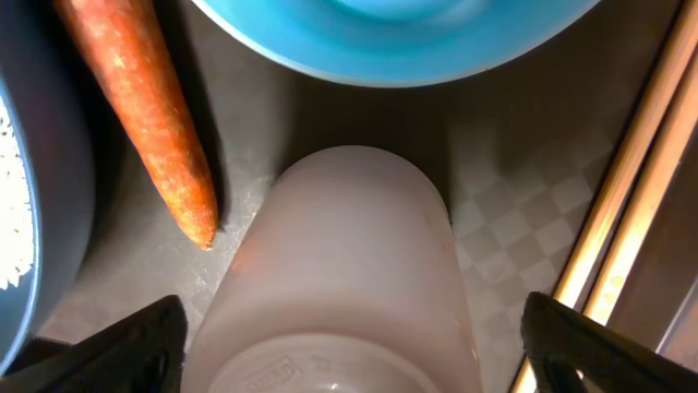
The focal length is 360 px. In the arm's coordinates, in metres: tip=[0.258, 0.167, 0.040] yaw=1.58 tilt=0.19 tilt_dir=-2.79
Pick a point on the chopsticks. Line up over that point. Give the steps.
Chopsticks: pixel (632, 207)
Going straight down, the gripper lands at: (354, 251)
Offset right in the picture ~ 0.102 m
Offset up in the picture ~ 0.021 m
Picture right, in the arm's axes = (cos(yaw), sin(yaw)) = (cos(1.58), sin(1.58)) = (-0.009, 1.000)
Picture up, in the arm's axes = (-sin(yaw), cos(yaw)) = (-1.000, -0.009)
Move = offset right * picture right + offset up * picture up = 0.102 * (-0.009, 1.000) + 0.021 * (-1.000, -0.009) = (-0.022, 0.102) m
New position = tip + move = (0.258, 0.167) + (-0.022, 0.102) = (0.236, 0.269) m
Length of the move = sqrt((-0.022)**2 + 0.102**2) = 0.104 m
Lined up to begin with (within 0.02 m)? 0.104 >= 0.02, so no
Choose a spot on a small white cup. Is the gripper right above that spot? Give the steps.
Small white cup: pixel (348, 262)
Going straight down, the gripper lands at: (354, 251)
Offset right in the picture ~ 0.002 m
Offset up in the picture ~ 0.026 m (measured in the arm's xy plane; from this camera angle, the point appears below the landing spot)
Picture right, in the arm's axes = (cos(yaw), sin(yaw)) = (cos(1.58), sin(1.58)) = (-0.009, 1.000)
Picture up, in the arm's axes = (-sin(yaw), cos(yaw)) = (-1.000, -0.009)
Move = offset right * picture right + offset up * picture up = 0.002 * (-0.009, 1.000) + 0.026 * (-1.000, -0.009) = (-0.026, 0.002) m
New position = tip + move = (0.258, 0.167) + (-0.026, 0.002) = (0.232, 0.169) m
Length of the move = sqrt((-0.026)**2 + 0.002**2) = 0.026 m
Lined up (within 0.02 m)? 0.026 >= 0.02, so no
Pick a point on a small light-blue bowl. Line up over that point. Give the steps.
Small light-blue bowl: pixel (394, 32)
Going straight down, the gripper lands at: (354, 251)
Offset right in the picture ~ 0.013 m
Offset up in the picture ~ 0.080 m
Picture right, in the arm's axes = (cos(yaw), sin(yaw)) = (cos(1.58), sin(1.58)) = (-0.009, 1.000)
Picture up, in the arm's axes = (-sin(yaw), cos(yaw)) = (-1.000, -0.009)
Move = offset right * picture right + offset up * picture up = 0.013 * (-0.009, 1.000) + 0.080 * (-1.000, -0.009) = (-0.080, 0.012) m
New position = tip + move = (0.258, 0.167) + (-0.080, 0.012) = (0.178, 0.179) m
Length of the move = sqrt((-0.080)**2 + 0.012**2) = 0.081 m
Lined up to begin with (within 0.02 m)? 0.081 >= 0.02, so no
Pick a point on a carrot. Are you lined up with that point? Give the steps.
Carrot: pixel (143, 109)
Going straight down, the gripper lands at: (354, 251)
Offset right in the picture ~ -0.065 m
Offset up in the picture ~ 0.056 m
Picture right, in the arm's axes = (cos(yaw), sin(yaw)) = (cos(1.58), sin(1.58)) = (-0.009, 1.000)
Picture up, in the arm's axes = (-sin(yaw), cos(yaw)) = (-1.000, -0.009)
Move = offset right * picture right + offset up * picture up = -0.065 * (-0.009, 1.000) + 0.056 * (-1.000, -0.009) = (-0.055, -0.066) m
New position = tip + move = (0.258, 0.167) + (-0.055, -0.066) = (0.203, 0.101) m
Length of the move = sqrt((-0.055)**2 + (-0.066)**2) = 0.086 m
Lined up (within 0.02 m)? 0.086 >= 0.02, so no
